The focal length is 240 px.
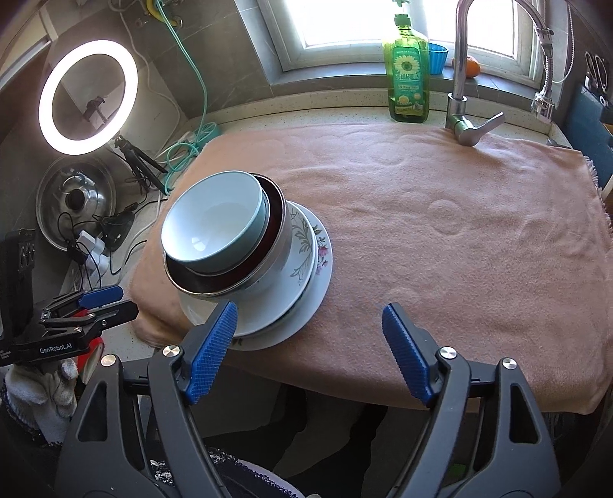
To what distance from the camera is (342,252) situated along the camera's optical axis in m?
0.287

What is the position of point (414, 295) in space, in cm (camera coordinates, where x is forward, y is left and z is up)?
(23.9, -12.0, -5.7)

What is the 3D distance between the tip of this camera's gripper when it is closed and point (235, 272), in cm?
8.7

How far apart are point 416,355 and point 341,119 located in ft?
1.778

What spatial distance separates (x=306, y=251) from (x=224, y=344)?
16.7 centimetres

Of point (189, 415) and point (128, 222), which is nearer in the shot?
point (189, 415)

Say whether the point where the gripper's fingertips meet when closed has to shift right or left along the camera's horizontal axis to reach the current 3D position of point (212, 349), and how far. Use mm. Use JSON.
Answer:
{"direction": "left", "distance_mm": 39}

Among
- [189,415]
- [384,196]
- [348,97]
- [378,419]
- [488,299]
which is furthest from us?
[378,419]

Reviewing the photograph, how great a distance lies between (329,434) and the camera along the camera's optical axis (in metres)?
0.795

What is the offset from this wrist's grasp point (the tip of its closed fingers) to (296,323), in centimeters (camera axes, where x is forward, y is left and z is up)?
(10.3, 1.1, -4.4)

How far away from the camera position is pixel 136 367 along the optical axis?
0.212 ft

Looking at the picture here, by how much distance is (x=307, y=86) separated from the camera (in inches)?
19.98

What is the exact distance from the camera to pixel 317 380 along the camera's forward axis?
234 mm

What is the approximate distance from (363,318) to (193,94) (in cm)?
78.0

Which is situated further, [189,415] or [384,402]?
[384,402]

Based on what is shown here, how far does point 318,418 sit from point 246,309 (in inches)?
37.63

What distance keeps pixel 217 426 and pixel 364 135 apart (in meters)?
1.299

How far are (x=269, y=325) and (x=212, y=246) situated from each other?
91 millimetres

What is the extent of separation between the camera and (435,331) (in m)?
0.215

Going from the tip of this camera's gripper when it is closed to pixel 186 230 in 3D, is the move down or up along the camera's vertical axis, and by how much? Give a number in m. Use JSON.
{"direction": "up", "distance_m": 0.050}

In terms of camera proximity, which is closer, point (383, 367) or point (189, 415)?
point (189, 415)

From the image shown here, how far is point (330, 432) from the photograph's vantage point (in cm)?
79.9

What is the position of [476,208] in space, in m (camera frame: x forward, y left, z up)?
(0.261, -0.235, 0.050)

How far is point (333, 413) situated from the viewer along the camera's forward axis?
84.6 centimetres

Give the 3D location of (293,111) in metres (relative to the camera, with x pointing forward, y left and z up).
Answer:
(0.572, 0.035, 0.364)

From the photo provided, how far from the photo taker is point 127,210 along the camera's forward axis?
55.6 cm

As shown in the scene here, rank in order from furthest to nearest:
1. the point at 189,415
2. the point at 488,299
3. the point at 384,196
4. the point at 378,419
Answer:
the point at 378,419, the point at 384,196, the point at 488,299, the point at 189,415
